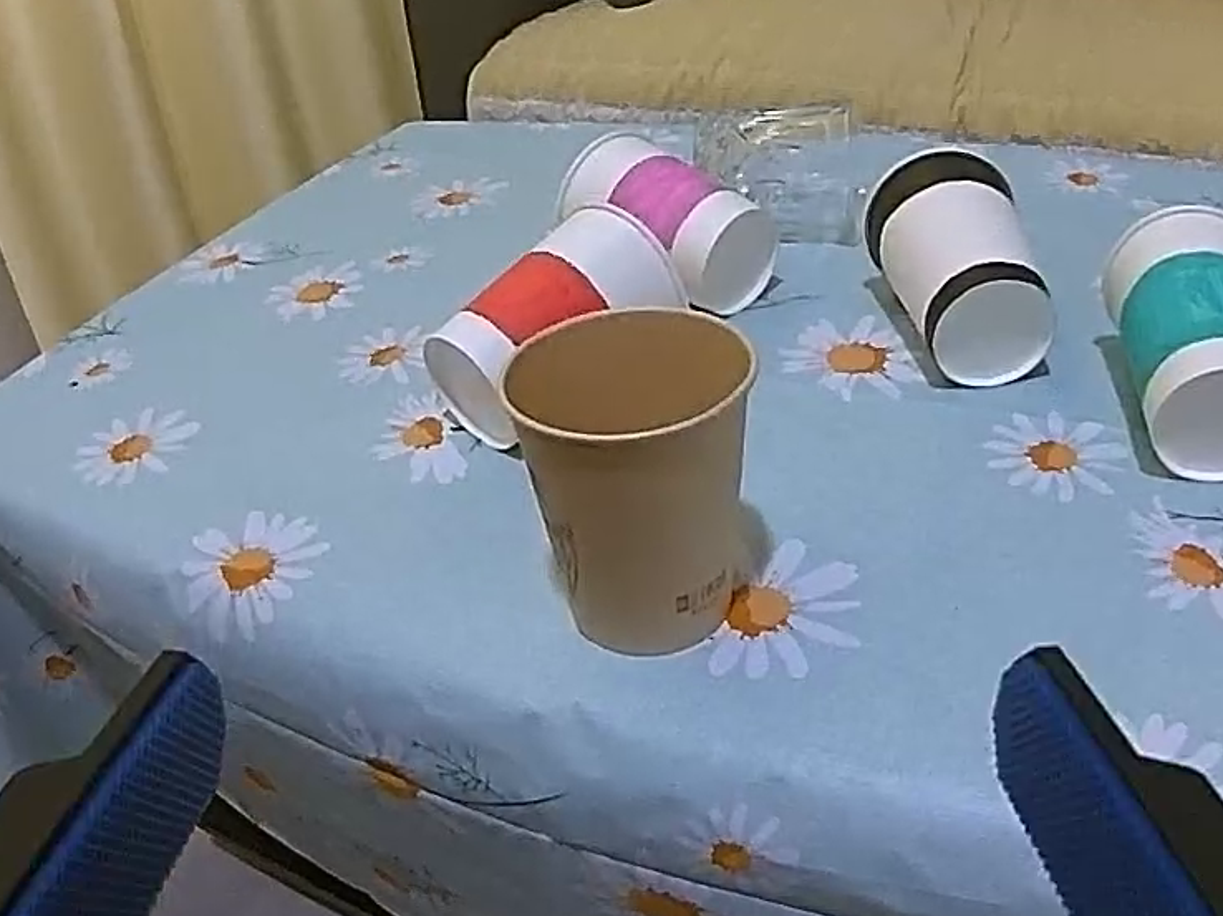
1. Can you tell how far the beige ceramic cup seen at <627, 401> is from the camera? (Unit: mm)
307 millimeters
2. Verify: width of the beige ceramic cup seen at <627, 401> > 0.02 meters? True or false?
True
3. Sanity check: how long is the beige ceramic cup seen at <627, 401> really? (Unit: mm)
102 millimeters
